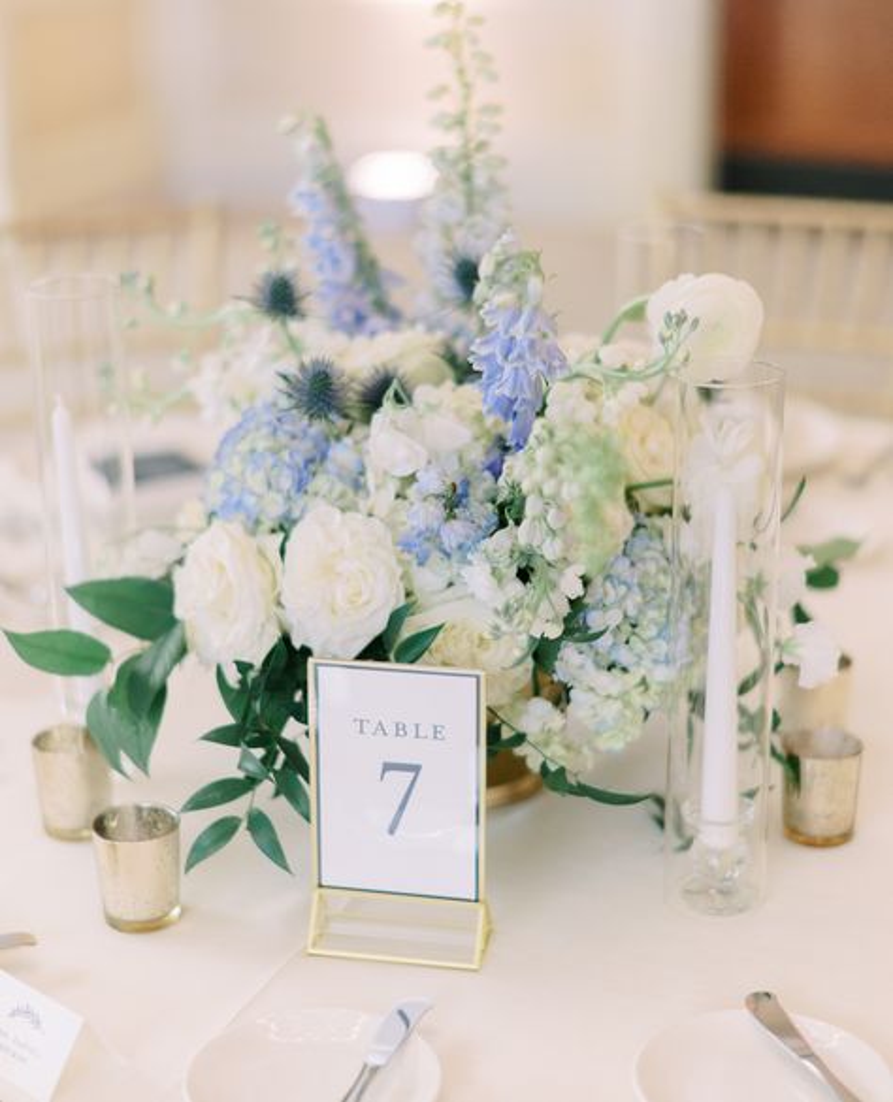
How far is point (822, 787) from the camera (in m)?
1.25
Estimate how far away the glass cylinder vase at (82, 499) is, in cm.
135.5
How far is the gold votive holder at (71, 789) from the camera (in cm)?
127.7
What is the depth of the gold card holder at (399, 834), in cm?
111.1
